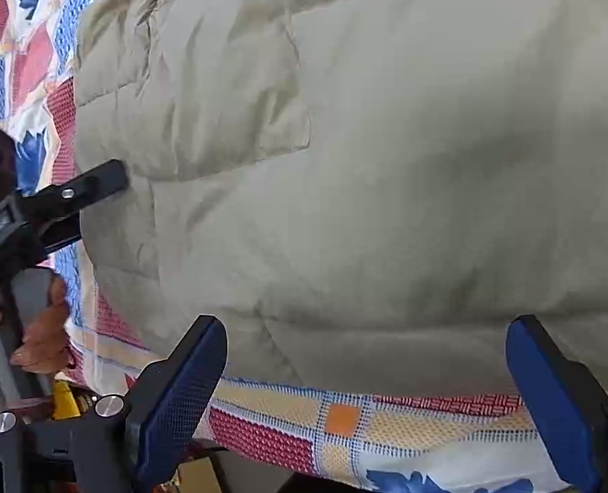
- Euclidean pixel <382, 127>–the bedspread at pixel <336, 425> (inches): 6
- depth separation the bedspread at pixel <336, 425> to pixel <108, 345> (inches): 6
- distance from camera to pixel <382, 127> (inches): 5
